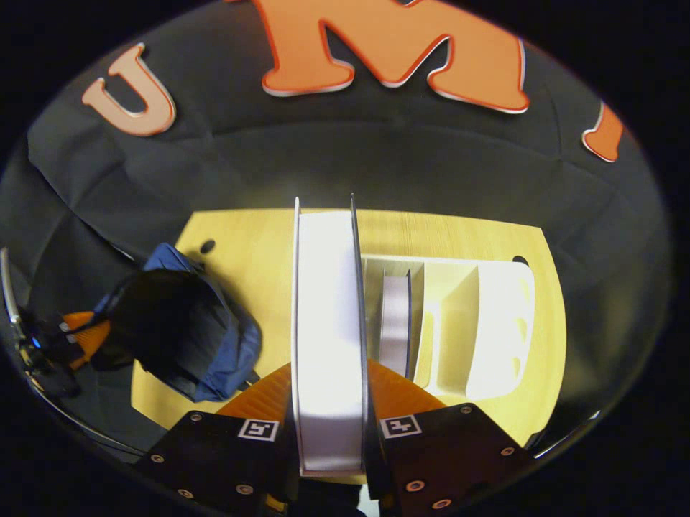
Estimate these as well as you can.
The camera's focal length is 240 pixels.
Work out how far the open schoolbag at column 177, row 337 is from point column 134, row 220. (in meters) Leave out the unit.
0.517

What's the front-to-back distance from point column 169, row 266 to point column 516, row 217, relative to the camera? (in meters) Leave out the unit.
0.091

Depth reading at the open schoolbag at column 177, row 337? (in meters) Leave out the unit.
0.382

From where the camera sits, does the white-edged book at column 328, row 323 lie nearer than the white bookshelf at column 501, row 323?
Yes.

